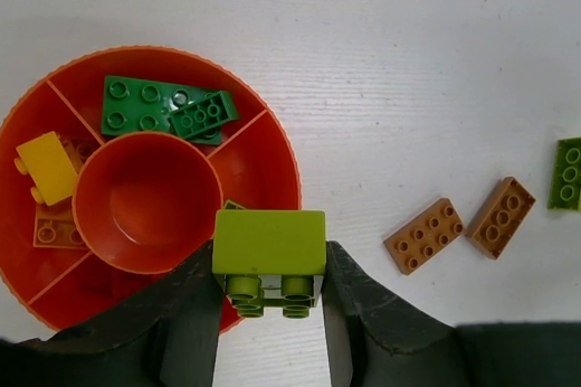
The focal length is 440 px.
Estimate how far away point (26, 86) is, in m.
0.278
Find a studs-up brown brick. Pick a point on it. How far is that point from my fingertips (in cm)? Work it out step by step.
Where the fingertips would meet: at (270, 249), depth ≈ 14.9 cm
Studs-up brown brick: at (437, 226), depth ≈ 34.1 cm
Forward = object depth - fingertip depth = 34.1 - 14.9 = 19.2 cm
Right of the fingertips ≈ 12.3 cm
Down from the fingertips ≈ 0.3 cm
Total distance = sqrt(forward^2 + right^2 + down^2) = sqrt(19.2^2 + 12.3^2 + 0.3^2) = 22.8 cm
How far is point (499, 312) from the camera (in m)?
0.374
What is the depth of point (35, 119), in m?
0.206
